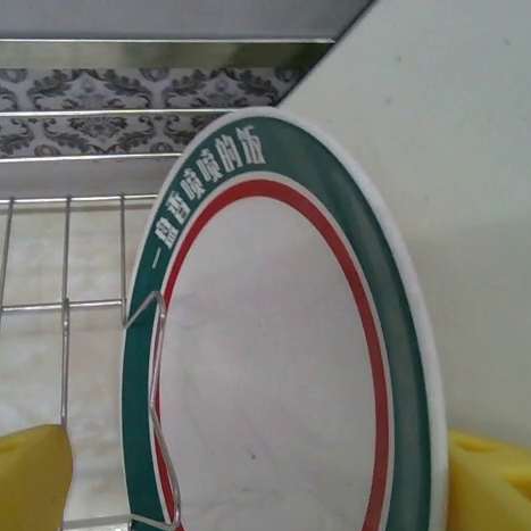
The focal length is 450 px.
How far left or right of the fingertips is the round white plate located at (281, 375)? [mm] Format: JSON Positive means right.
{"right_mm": 15}
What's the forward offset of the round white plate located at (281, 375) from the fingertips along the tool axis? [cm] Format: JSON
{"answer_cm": 5.4}
